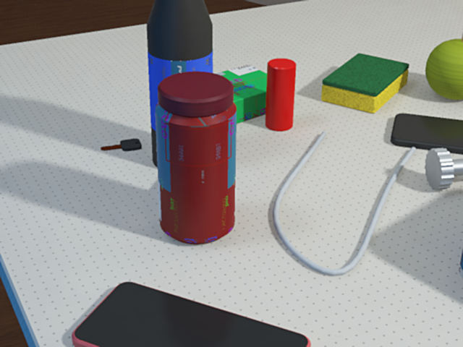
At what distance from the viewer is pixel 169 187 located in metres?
0.624

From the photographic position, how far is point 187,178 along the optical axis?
61.2 cm

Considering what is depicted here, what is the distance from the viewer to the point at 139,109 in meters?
0.878

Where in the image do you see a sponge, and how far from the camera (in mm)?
[364,82], 883 mm

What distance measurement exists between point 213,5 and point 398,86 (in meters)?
2.823

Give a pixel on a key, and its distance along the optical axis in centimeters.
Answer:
[125, 145], 79.5 centimeters

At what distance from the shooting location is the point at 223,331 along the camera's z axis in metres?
0.544

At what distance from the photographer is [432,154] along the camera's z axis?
72.4 centimetres

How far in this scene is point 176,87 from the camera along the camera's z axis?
1.977 ft

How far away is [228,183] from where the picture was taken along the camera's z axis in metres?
0.630

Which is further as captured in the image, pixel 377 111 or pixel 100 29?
pixel 100 29

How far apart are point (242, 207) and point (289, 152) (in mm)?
116

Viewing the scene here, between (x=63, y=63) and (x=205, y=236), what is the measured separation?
449 mm

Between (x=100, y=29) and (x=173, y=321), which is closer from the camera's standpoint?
(x=173, y=321)

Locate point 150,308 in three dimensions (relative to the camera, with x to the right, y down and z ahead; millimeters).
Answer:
(-58, 97, 565)

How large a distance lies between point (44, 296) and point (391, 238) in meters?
0.287

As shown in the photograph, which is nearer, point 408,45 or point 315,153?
point 315,153

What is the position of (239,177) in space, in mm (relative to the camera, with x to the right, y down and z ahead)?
(8, 4, 748)

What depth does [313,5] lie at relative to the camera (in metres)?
1.217
